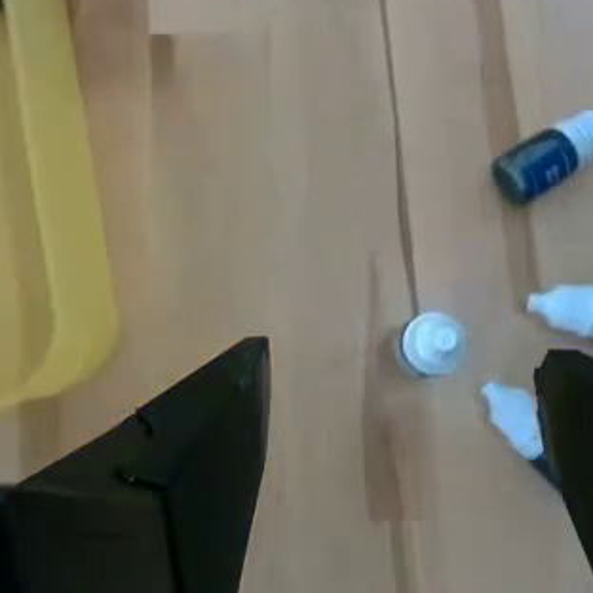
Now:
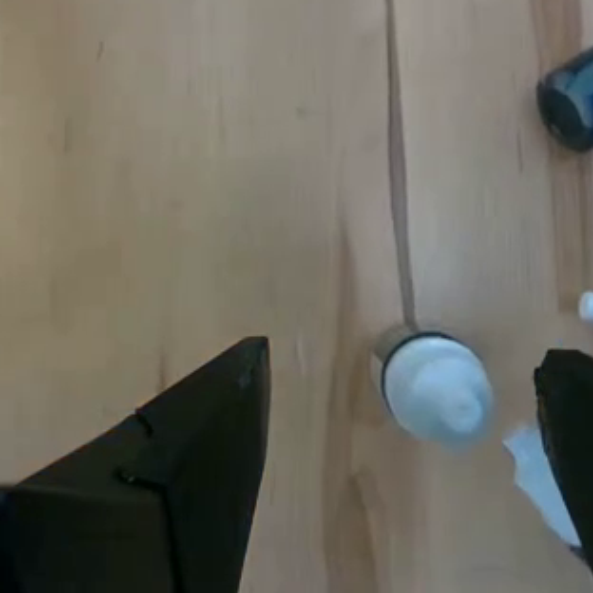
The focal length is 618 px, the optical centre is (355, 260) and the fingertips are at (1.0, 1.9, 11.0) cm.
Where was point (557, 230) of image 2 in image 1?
[511, 256]
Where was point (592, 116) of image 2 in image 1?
[523, 183]
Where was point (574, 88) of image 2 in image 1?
[512, 166]
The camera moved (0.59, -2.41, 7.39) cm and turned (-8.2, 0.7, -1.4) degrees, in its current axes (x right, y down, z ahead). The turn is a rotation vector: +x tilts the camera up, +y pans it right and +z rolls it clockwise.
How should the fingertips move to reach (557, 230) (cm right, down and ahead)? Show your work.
Match in image 1: (511, 256)
Lens distortion: small
With the camera's turn undone = (511, 256) rotated by (8.2, -0.7, 1.4) degrees = (506, 171)
Disparity in y = 171 - 230 = -59 px
Pixels from centre = 171 - 260 = -89 px
Depth = (focal length × move down - pixels from centre × move ahead) / disparity = (618 × (-2.41) - (-89) × 7.39) / (-59) = (-1489.38 - (-657.71)) / (-59) = -831.67 / (-59) = 14.1 cm
Right of the camera = (x - centre x) × depth / focal length = (557 - 355) × 14.1 / 618 = 4.6 cm
Down from the camera = (y - centre y) × depth / focal length = (230 - 260) × 14.1 / 618 = -0.7 cm
Offset = (right, down, depth) - fingertips = (4.6, -0.7, 14.1) - (1.0, 1.9, 11.0) = (3.6, -2.6, 3.1) cm
Between the fingers? no
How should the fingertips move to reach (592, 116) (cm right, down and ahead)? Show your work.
Match in image 1: (523, 183)
Lens distortion: small
With the camera's turn undone = (523, 183) rotated by (8.2, -0.7, 1.4) degrees = (522, 96)
Disparity in x = 522 - 592 = -70 px
Pixels from centre = 522 - 355 = 167 px
Depth = (focal length × move right - pixels from centre × move ahead) / disparity = (618 × 0.59 - 167 × 7.39) / (-70) = (364.62 - 1234.13) / (-70) = -869.51 / (-70) = 12.4 cm
Right of the camera = (x - centre x) × depth / focal length = (592 - 355) × 12.4 / 618 = 4.8 cm
Down from the camera = (y - centre y) × depth / focal length = (116 - 260) × 12.4 / 618 = -2.9 cm
Offset = (right, down, depth) - fingertips = (4.8, -2.9, 12.4) - (1.0, 1.9, 11.0) = (3.8, -4.8, 1.4) cm
Between the fingers? no
